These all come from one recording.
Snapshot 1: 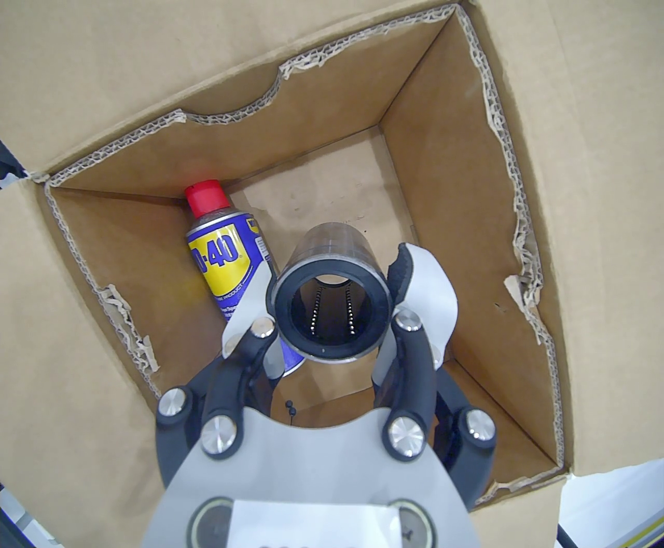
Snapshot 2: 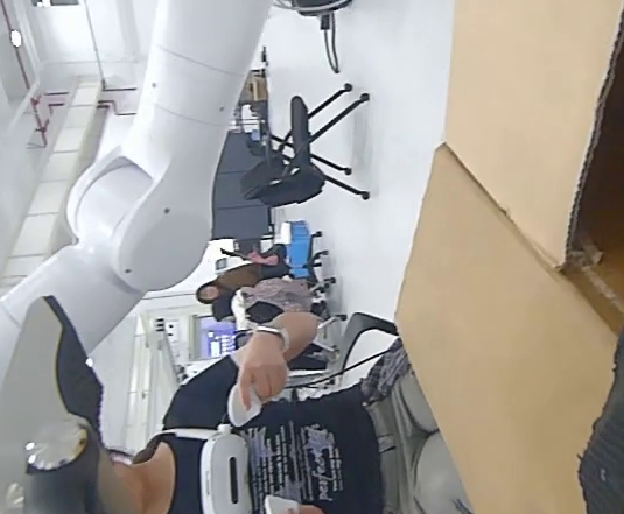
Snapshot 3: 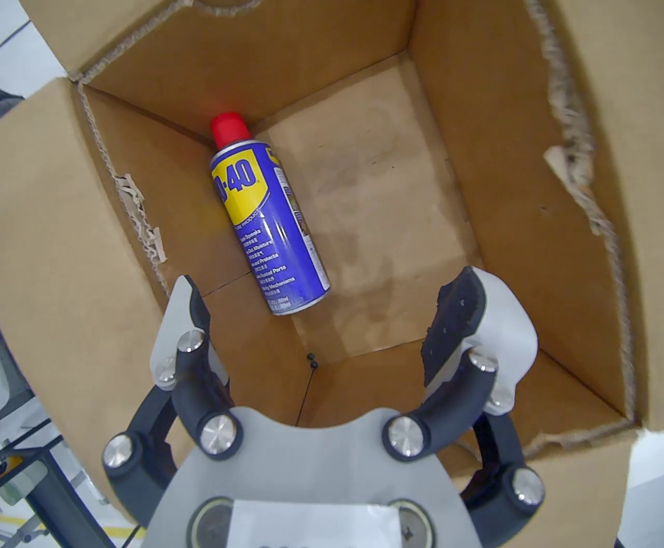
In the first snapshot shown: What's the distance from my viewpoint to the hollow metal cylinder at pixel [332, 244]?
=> around 4.3 inches
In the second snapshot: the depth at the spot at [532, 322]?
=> around 7.6 inches
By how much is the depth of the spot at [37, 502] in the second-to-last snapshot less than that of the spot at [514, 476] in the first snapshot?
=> 3.5 inches
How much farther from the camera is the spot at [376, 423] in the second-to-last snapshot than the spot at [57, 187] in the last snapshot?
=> 37.6 inches
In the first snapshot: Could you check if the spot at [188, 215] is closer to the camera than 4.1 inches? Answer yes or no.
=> no
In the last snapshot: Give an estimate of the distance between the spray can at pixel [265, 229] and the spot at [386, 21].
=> around 7.6 inches
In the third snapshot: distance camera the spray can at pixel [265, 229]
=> around 8.7 inches
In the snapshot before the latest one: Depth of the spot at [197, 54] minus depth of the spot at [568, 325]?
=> around 11.3 inches
